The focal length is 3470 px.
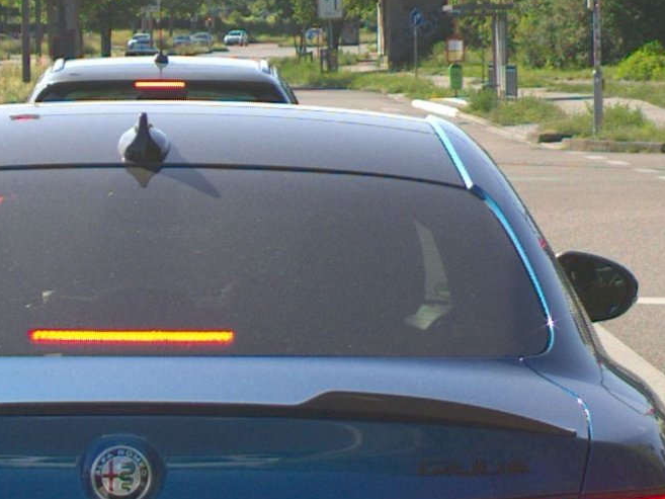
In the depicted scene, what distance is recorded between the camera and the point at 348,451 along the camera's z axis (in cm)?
458

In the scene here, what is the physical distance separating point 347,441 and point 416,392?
11.6 inches

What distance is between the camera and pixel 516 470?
184 inches

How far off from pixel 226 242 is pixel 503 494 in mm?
750

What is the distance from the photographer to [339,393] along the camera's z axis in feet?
16.1

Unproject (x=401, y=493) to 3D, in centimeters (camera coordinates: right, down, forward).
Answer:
(9, 32, 461)

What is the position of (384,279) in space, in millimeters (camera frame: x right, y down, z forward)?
(75, 45, 5108)

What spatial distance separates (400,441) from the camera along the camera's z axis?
4.61m

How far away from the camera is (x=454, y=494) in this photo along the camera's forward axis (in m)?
4.63

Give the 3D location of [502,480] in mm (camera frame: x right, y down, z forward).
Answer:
(228, 307, 4673)

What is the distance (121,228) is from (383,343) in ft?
1.91

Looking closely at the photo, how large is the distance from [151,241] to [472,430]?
25.0 inches

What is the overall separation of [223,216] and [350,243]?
2.22ft

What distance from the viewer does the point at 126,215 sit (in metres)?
4.99

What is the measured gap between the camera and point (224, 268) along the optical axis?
4711 mm

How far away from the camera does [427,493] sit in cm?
461

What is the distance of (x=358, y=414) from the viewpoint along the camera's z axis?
4687 millimetres

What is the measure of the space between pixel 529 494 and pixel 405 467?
0.19 m
